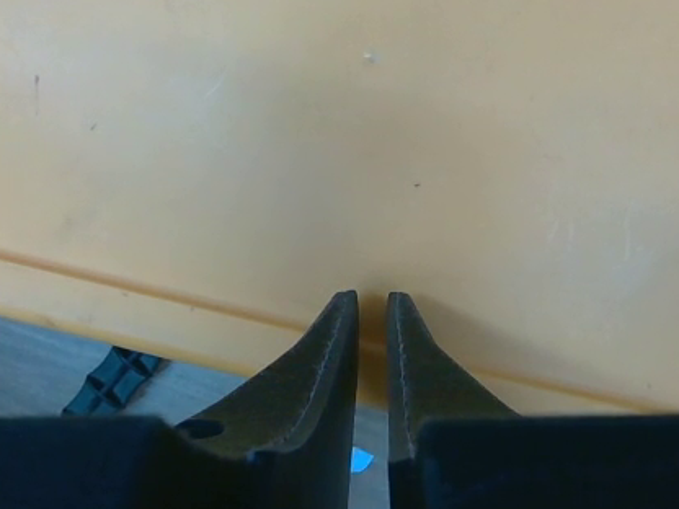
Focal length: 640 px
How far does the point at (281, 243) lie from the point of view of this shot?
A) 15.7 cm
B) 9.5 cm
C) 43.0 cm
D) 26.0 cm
A) 15.7 cm
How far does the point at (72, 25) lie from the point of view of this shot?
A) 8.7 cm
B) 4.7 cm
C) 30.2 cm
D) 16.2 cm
D) 16.2 cm
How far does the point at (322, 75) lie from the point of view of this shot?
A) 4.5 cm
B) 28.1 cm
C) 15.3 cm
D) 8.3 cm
C) 15.3 cm
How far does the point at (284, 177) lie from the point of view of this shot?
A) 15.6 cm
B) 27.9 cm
A) 15.6 cm
